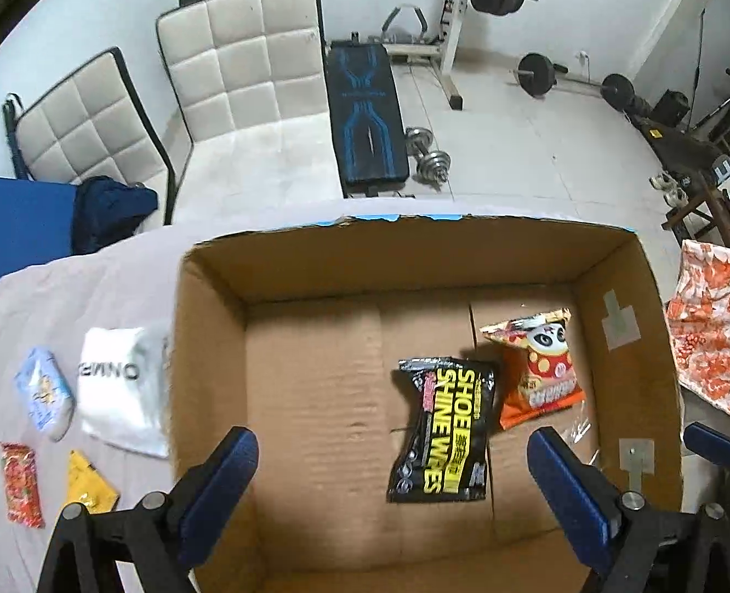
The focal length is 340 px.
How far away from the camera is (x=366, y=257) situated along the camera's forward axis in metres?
0.239

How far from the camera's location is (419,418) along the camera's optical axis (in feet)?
0.815

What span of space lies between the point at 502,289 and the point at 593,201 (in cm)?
147.3

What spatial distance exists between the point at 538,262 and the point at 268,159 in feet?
2.391

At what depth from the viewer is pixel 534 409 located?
23.5cm

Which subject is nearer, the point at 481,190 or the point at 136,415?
the point at 136,415

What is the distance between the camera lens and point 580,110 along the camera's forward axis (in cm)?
163.9

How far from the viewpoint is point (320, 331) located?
29.0cm

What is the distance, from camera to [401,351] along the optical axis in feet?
0.933

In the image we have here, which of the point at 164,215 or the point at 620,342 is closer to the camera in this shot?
the point at 620,342

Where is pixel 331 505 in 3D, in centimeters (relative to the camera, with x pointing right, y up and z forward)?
(-3.0, -17.0, 23.7)

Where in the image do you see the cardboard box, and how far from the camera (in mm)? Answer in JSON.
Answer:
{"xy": [212, 342], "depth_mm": 224}

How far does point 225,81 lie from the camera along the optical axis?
69.3 centimetres

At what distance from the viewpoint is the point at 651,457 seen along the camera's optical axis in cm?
17.5

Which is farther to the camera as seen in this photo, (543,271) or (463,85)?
(463,85)

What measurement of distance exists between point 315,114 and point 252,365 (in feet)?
2.650

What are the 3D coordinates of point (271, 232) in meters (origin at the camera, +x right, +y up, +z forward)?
(-0.058, 0.040, 0.200)

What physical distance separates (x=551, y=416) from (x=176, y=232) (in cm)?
43.0
